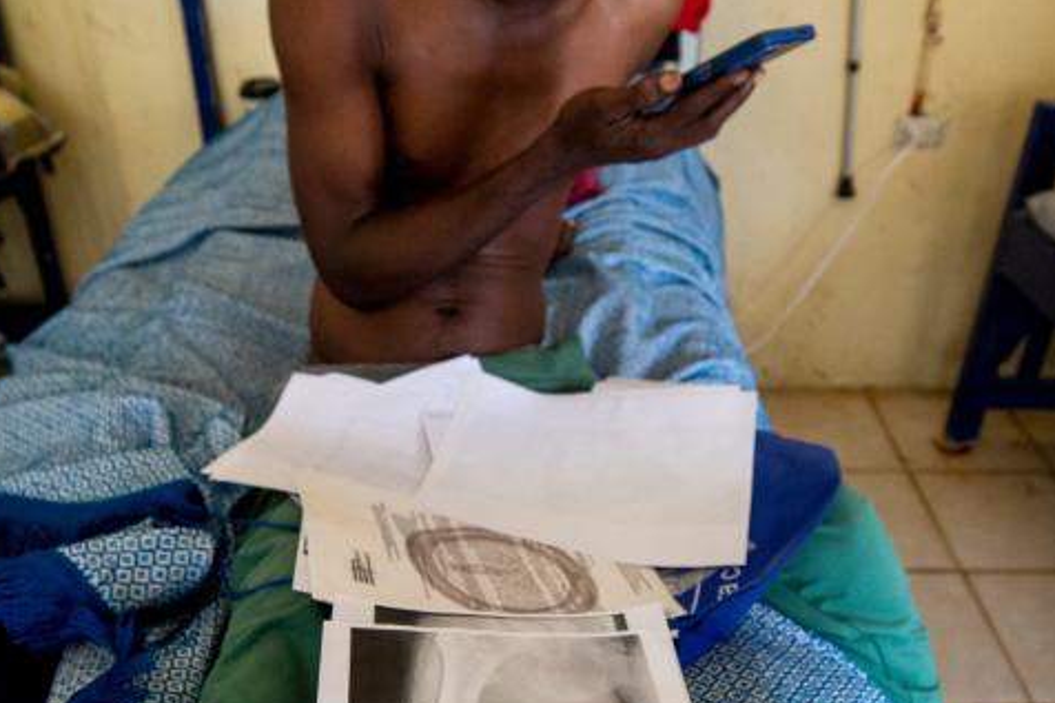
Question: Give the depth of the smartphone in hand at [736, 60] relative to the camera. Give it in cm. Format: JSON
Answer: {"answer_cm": 79.7}

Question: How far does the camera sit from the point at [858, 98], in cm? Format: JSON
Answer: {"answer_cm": 198.3}

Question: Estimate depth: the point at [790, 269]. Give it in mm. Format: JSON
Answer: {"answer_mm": 2143}

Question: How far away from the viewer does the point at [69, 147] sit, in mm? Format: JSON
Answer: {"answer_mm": 2163}

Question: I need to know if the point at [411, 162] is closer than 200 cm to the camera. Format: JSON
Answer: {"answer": true}

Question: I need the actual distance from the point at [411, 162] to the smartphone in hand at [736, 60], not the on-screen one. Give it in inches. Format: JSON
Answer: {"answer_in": 12.7}

